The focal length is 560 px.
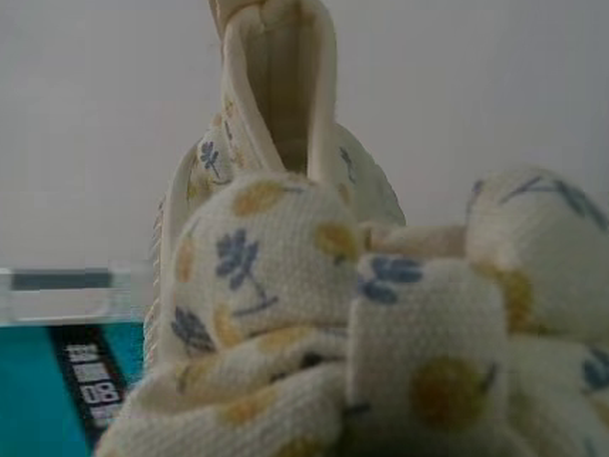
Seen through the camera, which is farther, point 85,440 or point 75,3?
point 75,3

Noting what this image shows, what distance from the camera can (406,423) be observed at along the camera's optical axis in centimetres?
6.1

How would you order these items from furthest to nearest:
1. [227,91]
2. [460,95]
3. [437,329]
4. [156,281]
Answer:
[460,95]
[227,91]
[156,281]
[437,329]

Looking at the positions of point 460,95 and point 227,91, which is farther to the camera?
point 460,95

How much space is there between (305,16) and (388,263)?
0.262ft

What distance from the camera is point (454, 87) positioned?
745 millimetres

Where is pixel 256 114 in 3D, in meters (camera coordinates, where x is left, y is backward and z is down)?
(0.010, -0.115, -0.023)

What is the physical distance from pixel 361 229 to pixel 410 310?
0.047 feet

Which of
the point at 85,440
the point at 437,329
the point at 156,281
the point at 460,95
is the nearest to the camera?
the point at 437,329

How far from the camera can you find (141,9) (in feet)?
1.90

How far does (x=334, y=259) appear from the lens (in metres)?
0.07

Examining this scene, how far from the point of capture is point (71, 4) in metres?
0.55

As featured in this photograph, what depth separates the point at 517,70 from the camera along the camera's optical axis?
773mm

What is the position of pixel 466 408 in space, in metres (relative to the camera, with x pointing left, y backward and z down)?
(-0.017, -0.061, 0.019)

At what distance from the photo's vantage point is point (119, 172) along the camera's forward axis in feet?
2.11

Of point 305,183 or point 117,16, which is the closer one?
point 305,183

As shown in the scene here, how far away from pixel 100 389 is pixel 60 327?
0.236 ft

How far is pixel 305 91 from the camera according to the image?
124mm

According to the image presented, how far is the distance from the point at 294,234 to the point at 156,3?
58.6 centimetres

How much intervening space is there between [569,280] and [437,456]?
2.6 cm

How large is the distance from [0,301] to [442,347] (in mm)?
403

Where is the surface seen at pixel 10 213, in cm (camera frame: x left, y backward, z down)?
(33.1, -60.8, -1.7)

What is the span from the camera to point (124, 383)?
0.39 m
